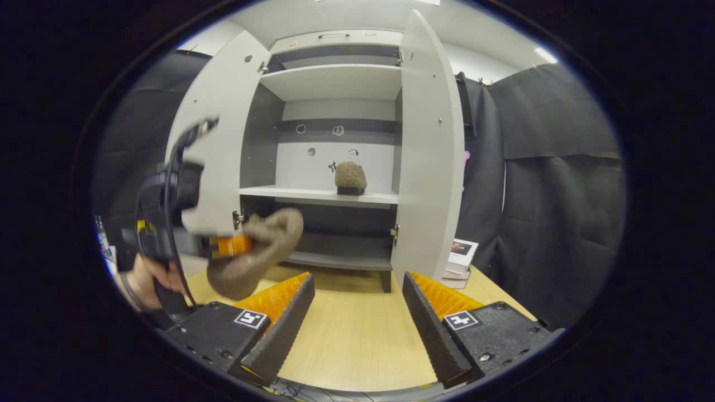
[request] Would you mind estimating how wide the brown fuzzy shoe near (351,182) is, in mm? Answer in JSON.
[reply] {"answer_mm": 71}
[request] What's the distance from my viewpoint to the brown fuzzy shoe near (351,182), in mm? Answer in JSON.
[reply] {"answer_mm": 398}
